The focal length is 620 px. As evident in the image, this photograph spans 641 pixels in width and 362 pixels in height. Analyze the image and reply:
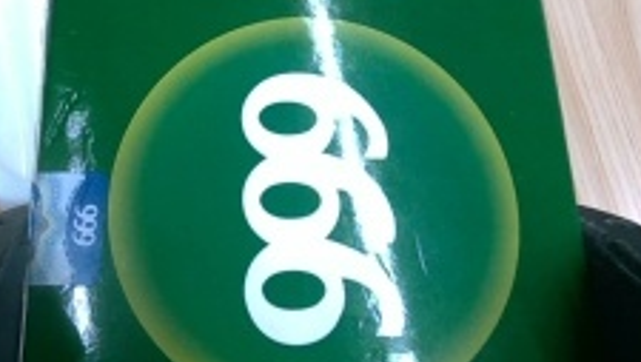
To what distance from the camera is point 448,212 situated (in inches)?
3.44

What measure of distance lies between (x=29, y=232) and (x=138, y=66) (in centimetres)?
2.7

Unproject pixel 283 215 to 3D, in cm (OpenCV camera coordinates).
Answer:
(-0.5, 0.5, 8.3)

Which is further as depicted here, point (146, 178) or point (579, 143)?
point (579, 143)

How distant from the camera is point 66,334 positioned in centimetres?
7.5

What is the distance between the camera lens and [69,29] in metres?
0.08

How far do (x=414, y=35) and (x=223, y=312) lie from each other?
48 mm

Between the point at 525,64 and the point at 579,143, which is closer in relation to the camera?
the point at 525,64

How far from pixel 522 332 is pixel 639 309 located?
14 mm

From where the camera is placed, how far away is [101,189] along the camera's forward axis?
0.08 metres

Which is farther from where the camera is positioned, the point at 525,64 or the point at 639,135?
the point at 639,135

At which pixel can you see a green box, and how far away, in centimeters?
(303,215), 8.4 centimeters

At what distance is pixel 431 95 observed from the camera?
91 millimetres

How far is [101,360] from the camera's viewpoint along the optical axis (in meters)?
0.07

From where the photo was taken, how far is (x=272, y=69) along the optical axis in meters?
0.09

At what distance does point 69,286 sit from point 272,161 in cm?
3.1

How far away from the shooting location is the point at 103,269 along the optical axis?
7.8 centimetres

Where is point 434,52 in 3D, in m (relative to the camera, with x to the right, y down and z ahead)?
(0.016, -0.018, 0.093)
